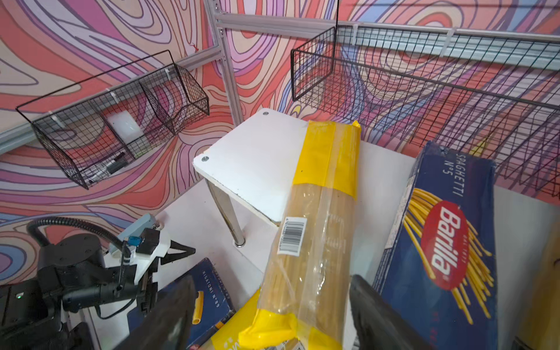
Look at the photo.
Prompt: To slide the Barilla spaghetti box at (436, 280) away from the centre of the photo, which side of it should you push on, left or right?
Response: Left.

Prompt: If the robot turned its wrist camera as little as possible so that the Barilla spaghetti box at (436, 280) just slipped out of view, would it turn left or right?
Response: Left.

